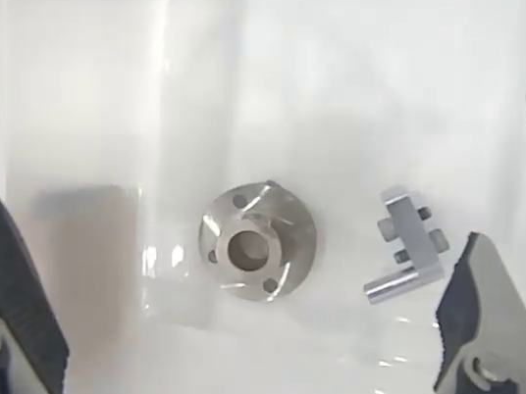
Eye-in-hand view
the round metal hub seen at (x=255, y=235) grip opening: 0.05 meters
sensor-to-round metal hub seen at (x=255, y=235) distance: 0.20 meters
